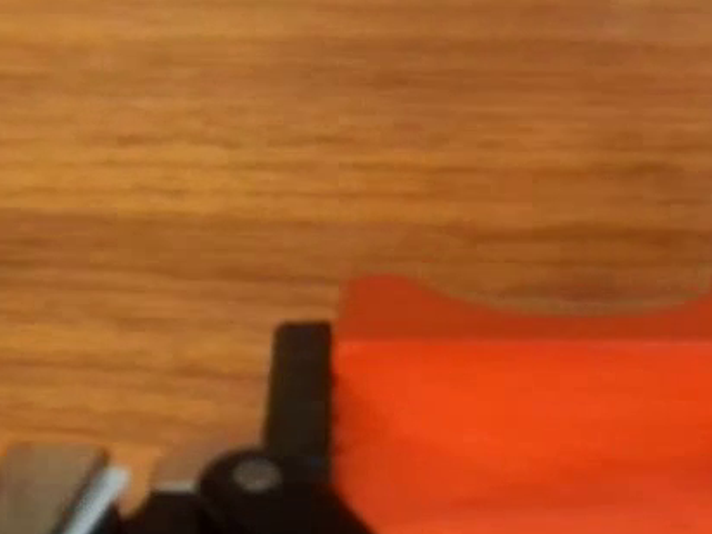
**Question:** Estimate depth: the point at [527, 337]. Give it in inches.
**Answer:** 5.9 inches.

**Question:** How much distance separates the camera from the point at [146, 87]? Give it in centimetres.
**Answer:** 20.3 centimetres.

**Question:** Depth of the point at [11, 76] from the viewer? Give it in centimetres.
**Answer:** 20.5 centimetres.

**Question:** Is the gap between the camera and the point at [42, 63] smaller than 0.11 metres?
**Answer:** No.

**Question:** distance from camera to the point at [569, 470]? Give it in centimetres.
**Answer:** 15.1 centimetres.

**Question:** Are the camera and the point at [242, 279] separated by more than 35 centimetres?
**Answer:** No.

